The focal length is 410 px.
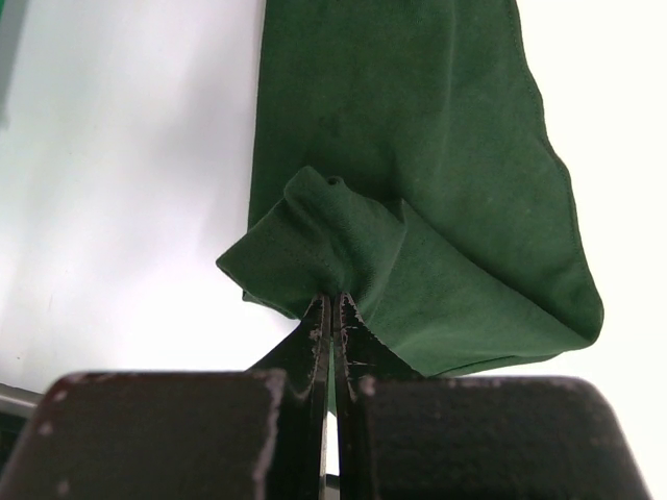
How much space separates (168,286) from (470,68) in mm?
178

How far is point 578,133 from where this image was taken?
7.90 inches

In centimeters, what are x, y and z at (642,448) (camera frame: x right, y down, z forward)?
(22.6, 14.5, 29.9)

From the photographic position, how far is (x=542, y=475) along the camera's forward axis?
0.03 m

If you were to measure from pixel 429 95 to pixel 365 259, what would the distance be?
3.24 inches

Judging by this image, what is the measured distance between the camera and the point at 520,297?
0.22m

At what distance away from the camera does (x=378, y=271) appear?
167 mm

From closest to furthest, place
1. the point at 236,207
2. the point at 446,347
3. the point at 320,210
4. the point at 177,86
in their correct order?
the point at 320,210
the point at 177,86
the point at 236,207
the point at 446,347

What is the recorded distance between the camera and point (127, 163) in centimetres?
18.2

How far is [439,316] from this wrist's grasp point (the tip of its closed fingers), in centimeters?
8.3

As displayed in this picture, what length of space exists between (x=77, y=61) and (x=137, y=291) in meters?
0.10

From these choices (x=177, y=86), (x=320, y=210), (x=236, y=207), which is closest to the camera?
(x=320, y=210)

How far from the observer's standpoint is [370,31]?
17.0 cm

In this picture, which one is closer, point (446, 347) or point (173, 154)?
point (173, 154)

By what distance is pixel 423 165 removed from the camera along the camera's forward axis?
0.19 metres

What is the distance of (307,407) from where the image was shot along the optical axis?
4.6 cm

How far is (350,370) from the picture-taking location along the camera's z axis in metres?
0.08

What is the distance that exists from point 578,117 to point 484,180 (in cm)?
5.5

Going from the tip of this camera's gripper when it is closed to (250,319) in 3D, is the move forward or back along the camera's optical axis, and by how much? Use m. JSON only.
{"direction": "forward", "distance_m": 0.069}

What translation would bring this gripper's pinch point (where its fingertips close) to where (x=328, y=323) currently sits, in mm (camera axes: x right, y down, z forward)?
(0, 2, -36)

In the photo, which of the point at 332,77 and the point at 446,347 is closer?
the point at 332,77

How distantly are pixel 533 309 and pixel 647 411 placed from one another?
0.509ft

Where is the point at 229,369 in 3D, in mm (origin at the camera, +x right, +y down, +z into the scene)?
(-60, 65, 228)

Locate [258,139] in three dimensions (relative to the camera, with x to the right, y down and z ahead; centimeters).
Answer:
(-3.5, -5.2, 18.4)

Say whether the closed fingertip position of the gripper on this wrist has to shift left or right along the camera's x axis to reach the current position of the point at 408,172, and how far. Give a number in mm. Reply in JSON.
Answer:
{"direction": "right", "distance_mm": 36}

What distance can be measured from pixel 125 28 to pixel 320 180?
10.2cm

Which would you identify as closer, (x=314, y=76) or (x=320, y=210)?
(x=320, y=210)
